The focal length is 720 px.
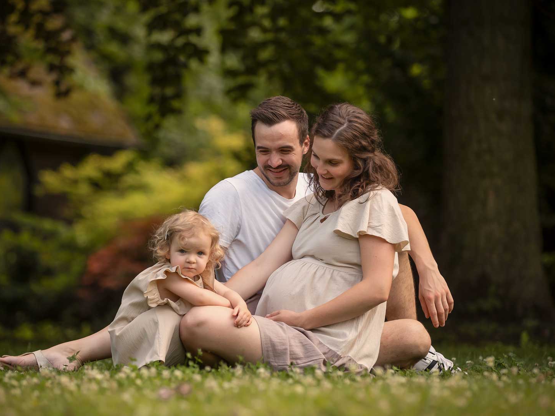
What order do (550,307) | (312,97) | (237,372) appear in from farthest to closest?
(312,97)
(550,307)
(237,372)

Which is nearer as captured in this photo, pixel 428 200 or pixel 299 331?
pixel 299 331

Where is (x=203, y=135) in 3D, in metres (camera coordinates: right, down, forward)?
(-2.63, -2.56, 25.30)

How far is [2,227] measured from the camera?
18379 mm

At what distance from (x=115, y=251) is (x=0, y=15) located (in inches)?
181

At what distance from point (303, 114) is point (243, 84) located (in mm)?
4959

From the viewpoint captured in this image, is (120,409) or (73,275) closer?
(120,409)

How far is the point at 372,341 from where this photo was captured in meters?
4.12

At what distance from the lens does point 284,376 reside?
3.68 metres

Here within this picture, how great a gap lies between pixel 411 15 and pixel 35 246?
26.6ft

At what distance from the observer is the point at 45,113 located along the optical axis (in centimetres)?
1734

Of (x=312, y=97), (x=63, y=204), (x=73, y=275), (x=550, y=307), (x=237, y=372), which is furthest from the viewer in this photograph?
(x=63, y=204)

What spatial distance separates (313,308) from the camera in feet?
13.2

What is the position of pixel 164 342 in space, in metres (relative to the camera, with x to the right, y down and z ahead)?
(-0.62, 0.74, 3.92)

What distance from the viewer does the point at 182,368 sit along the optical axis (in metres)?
3.72

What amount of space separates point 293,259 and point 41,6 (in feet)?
22.4

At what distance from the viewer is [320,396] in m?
2.81

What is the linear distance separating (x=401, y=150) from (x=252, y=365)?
6.84 metres

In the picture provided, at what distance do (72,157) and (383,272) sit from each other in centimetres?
1713

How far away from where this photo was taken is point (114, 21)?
70.3ft

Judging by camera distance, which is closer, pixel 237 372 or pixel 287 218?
pixel 237 372

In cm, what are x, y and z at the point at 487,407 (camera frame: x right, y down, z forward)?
(81, 77, 279)

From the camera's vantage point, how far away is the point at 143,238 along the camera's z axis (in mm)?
11865
